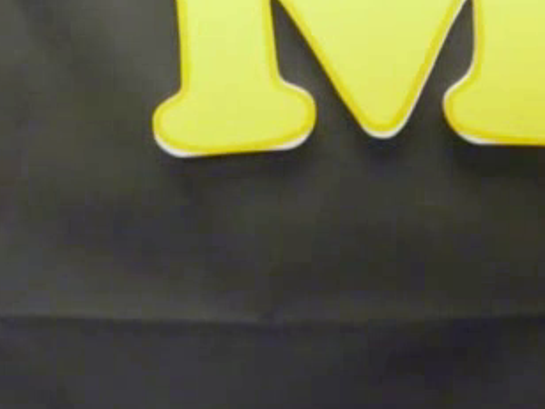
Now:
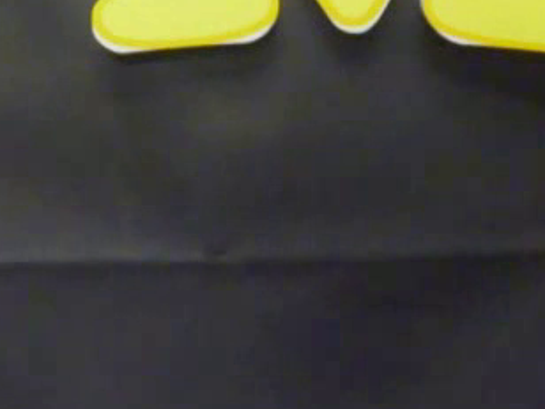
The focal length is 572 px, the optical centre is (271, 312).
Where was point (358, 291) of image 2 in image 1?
[393, 339]
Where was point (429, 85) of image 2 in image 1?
[453, 177]
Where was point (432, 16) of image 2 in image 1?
[454, 120]
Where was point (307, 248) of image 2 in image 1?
[354, 309]
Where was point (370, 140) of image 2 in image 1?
[403, 229]
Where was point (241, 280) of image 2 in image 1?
[304, 331]
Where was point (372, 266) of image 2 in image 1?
[404, 321]
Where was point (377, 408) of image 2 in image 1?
out of view
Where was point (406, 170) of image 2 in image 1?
[431, 251]
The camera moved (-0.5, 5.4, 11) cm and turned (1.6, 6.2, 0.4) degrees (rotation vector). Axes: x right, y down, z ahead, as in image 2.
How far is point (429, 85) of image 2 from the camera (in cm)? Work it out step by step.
Same point in image 1: (453, 177)
Lens distortion: too large to triangulate
Estimated depth ≈ 29.6 cm
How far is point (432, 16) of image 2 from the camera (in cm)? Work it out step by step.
Same point in image 1: (454, 120)
Lens distortion: too large to triangulate
Estimated depth ≈ 26.8 cm
